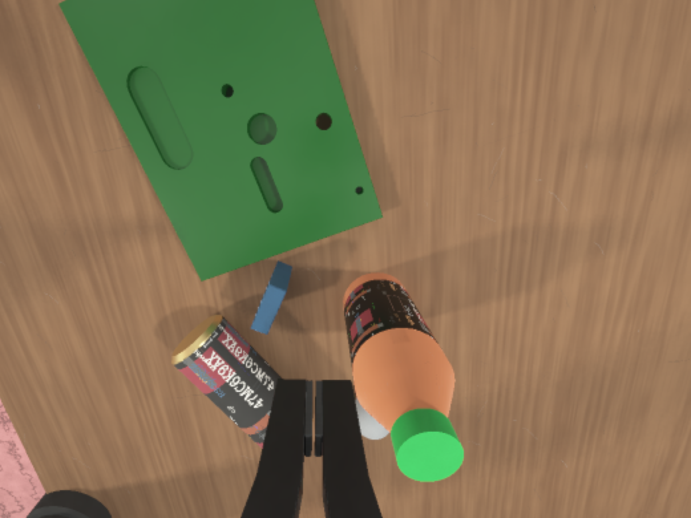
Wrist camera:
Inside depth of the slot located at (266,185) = 0.9 centimetres
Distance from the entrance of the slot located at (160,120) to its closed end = 0.4 centimetres
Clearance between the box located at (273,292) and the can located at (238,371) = 2.9 centimetres
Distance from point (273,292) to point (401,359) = 10.0 centimetres
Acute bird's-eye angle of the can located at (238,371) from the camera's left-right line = 54°
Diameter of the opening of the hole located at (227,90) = 0.9 centimetres
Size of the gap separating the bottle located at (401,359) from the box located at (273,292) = 5.2 centimetres
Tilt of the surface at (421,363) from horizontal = 61°
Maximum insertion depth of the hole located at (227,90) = 1.2 centimetres
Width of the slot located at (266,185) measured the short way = 1.3 centimetres
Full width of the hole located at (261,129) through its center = 2.2 centimetres
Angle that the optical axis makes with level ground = 70°
